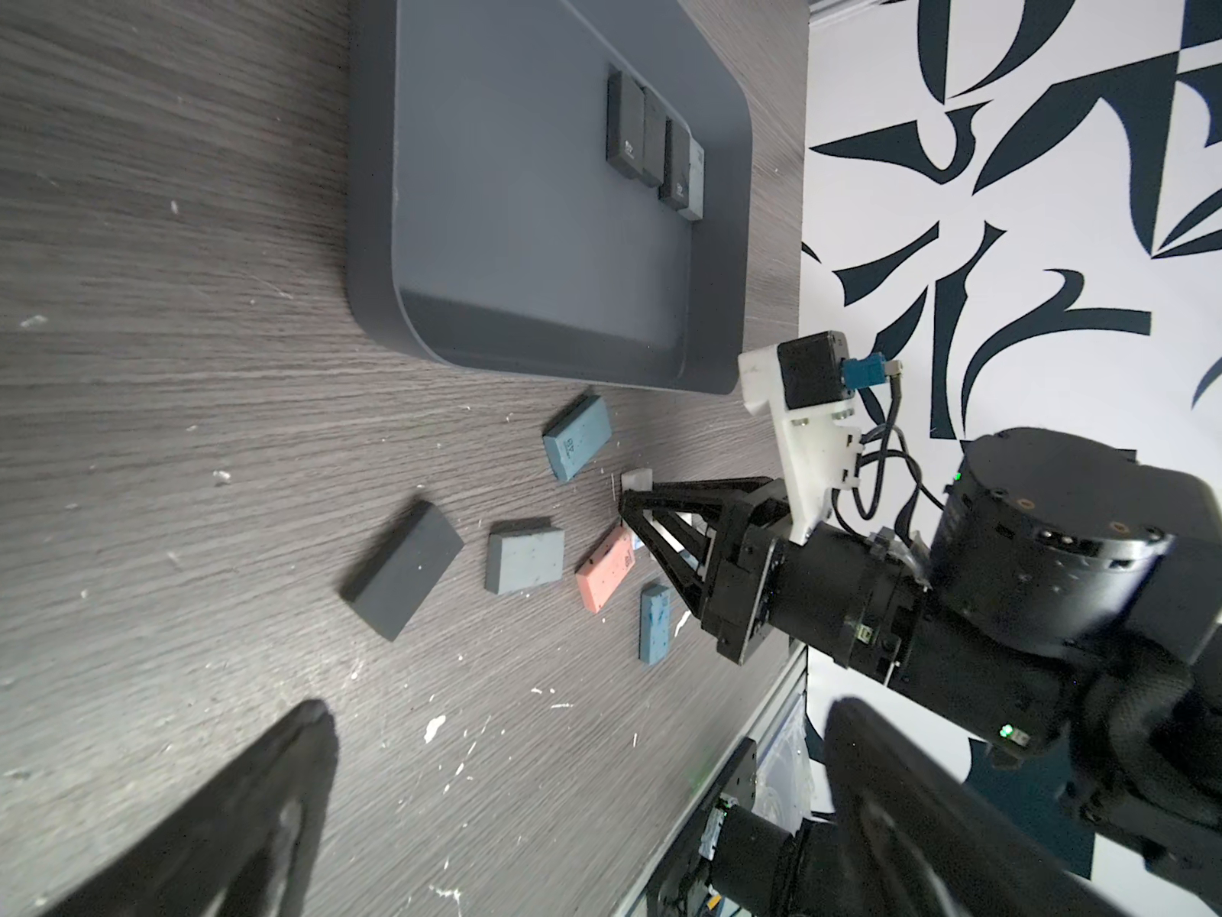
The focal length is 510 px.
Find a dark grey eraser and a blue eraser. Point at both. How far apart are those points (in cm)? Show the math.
Dark grey eraser: at (396, 581), depth ≈ 19.4 cm
Blue eraser: at (574, 437), depth ≈ 27.2 cm
Offset across the image ≈ 8.6 cm
Depth offset = 27.2 - 19.4 = 7.8 cm
Straight-line distance = √(offset across the image² + depth offset²) = √(8.6² + 7.8²) = 11.6 cm
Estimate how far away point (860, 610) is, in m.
0.22
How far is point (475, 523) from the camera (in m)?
0.23
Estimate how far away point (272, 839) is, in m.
0.08
